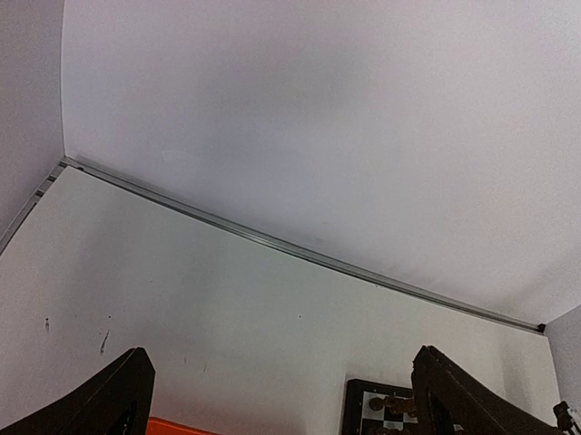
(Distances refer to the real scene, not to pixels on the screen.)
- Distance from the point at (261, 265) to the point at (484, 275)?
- 39.6 cm
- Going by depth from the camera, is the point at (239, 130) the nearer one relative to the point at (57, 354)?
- No
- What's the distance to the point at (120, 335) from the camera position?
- 26.0 cm
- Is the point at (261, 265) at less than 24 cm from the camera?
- No
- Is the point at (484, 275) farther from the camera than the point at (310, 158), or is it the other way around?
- The point at (484, 275)
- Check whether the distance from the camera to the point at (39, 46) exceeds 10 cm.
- Yes
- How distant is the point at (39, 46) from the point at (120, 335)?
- 30.6 cm
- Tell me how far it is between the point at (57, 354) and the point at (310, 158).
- 33.5 cm
